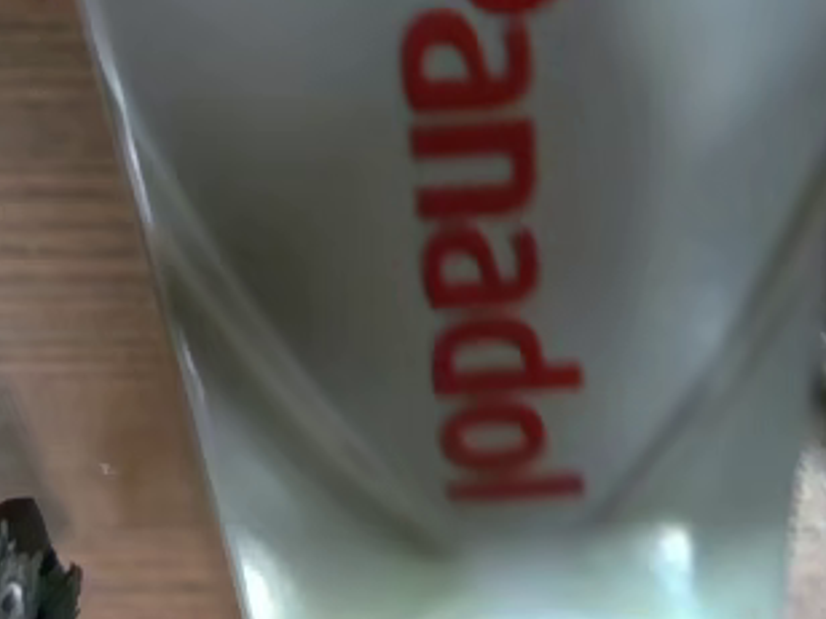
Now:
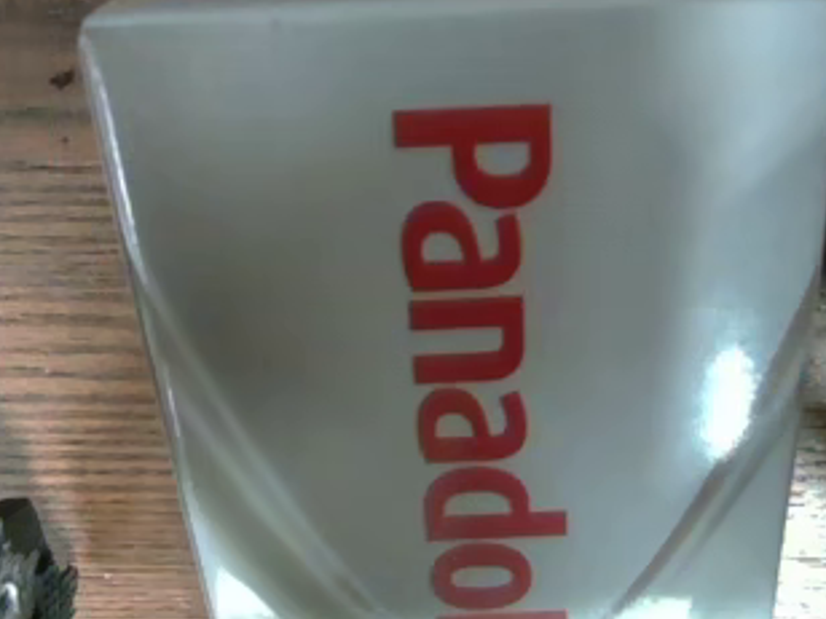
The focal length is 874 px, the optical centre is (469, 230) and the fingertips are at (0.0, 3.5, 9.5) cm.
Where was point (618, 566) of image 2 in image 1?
[636, 425]
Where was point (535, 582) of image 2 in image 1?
[548, 441]
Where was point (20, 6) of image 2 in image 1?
out of view
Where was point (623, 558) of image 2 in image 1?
[641, 417]
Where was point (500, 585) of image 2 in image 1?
[512, 445]
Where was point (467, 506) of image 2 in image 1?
[476, 358]
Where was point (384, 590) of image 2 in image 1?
[392, 456]
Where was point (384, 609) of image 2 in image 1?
[393, 477]
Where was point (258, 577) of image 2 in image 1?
[259, 448]
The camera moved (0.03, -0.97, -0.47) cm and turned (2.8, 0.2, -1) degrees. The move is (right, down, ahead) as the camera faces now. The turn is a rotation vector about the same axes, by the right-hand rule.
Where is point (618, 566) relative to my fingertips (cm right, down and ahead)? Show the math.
Match in image 1: (636, 425)
Lens distortion: small
With the camera's turn undone = (636, 425) rotated by (-2.8, -0.2, 1) degrees = (631, 473)
Shift in y = 473 − 566 = -93 px
Pixels from centre = 473 − 230 = 243 px
Depth = (focal length × move down − pixels from centre × move ahead) ÷ shift = (874 × (-0.97) − 243 × (-0.47)) ÷ (-93) = (-847.78 − (-114.21)) ÷ (-93) = -733.57 ÷ (-93) = 7.9 cm
Right of the camera = (x − centre x) × depth ÷ focal length = (618 − 469) × 7.9 ÷ 874 = 1.3 cm
Down from the camera = (y − centre y) × depth ÷ focal length = (566 − 230) × 7.9 ÷ 874 = 3.0 cm
Offset = (right, down, depth) − fingertips = (1.3, 3.0, 7.9) − (0.0, 3.5, 9.5) = (1.3, -0.5, -1.6) cm
Would the fingertips close on that exact spot? maybe
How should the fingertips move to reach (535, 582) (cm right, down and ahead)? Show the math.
Match in image 1: (548, 441)
Lens distortion: small
With the camera's turn undone = (548, 441) rotated by (-2.8, -0.2, 1) degrees = (542, 488)
Shift in y = 488 − 582 = -94 px
Pixels from centre = 488 − 230 = 258 px
Depth = (focal length × move down − pixels from centre × move ahead) ÷ shift = (874 × (-0.97) − 258 × (-0.47)) ÷ (-94) = (-847.78 − (-121.26)) ÷ (-94) = -726.52 ÷ (-94) = 7.7 cm
Right of the camera = (x − centre x) × depth ÷ focal length = (535 − 469) × 7.7 ÷ 874 = 0.6 cm
Down from the camera = (y − centre y) × depth ÷ focal length = (582 − 230) × 7.7 ÷ 874 = 3.1 cm
Offset = (right, down, depth) − fingertips = (0.6, 3.1, 7.7) − (0.0, 3.5, 9.5) = (0.6, -0.4, -1.8) cm
Would the fingertips close on that exact spot? maybe
